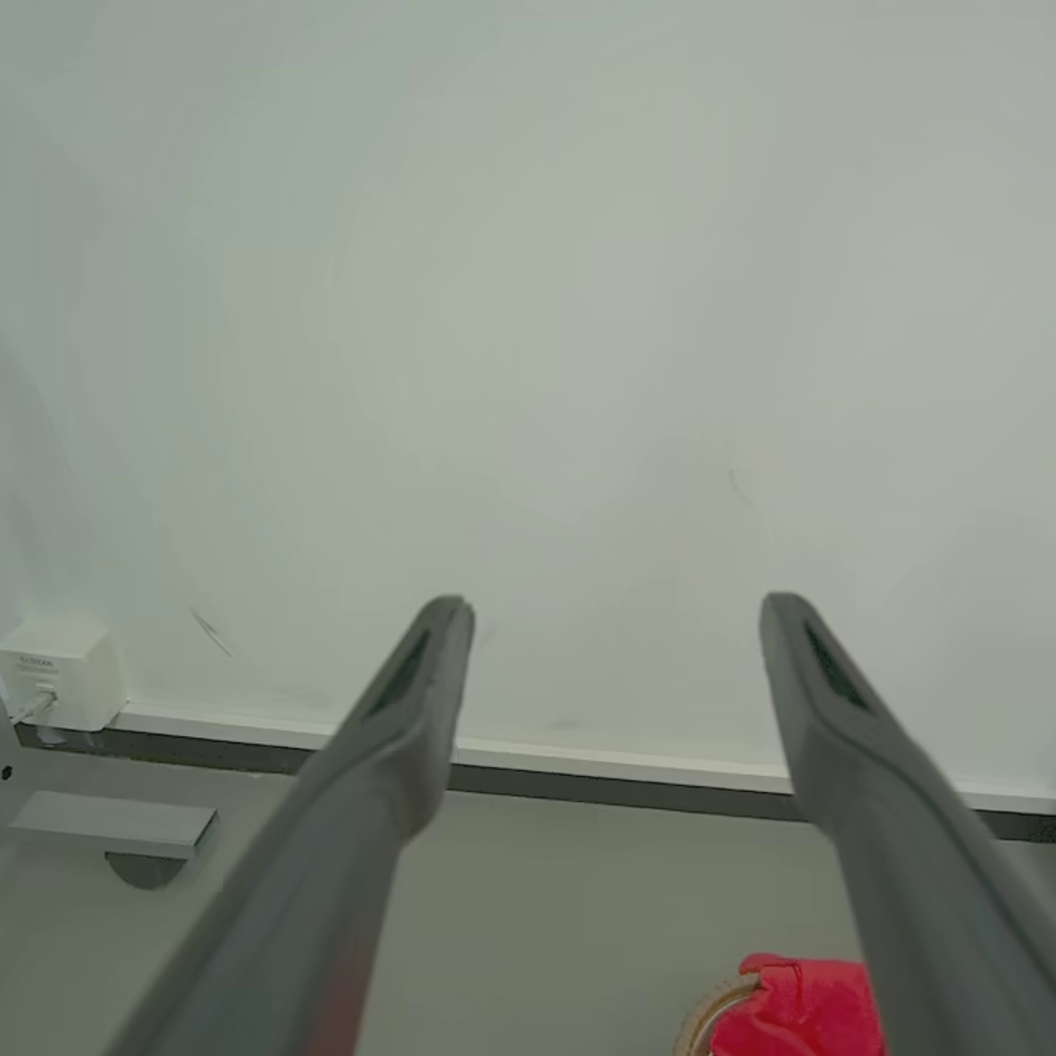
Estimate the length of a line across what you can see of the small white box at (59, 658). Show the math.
True size: about 10.5 cm
Endpoints: (59, 621), (59, 726)
Apparent size = 726 - 621 = 105 px
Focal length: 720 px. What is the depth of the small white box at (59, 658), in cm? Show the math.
Depth = focal length * true size / apparent size = 720 * 10.5 / 105 = 72.0 cm
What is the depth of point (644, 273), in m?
0.524
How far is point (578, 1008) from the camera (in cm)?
58.0
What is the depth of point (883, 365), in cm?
54.7
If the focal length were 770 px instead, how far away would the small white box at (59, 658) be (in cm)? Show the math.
Depth = focal length * true size / apparent size = 770 * 10.5 / 105 = 77.0 cm
